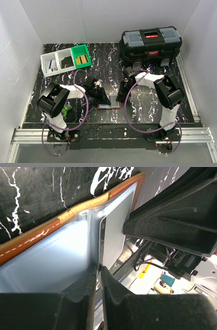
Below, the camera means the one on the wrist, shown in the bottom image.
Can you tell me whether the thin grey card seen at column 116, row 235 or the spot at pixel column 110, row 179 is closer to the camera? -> spot at pixel column 110, row 179
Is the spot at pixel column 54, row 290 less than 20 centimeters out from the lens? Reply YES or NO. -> YES.
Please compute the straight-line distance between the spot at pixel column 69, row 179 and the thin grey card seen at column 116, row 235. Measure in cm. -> 10
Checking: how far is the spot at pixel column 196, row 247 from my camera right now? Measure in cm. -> 14
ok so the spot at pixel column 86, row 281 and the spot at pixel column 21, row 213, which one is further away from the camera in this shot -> spot at pixel column 86, row 281
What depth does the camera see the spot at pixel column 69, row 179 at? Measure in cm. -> 8
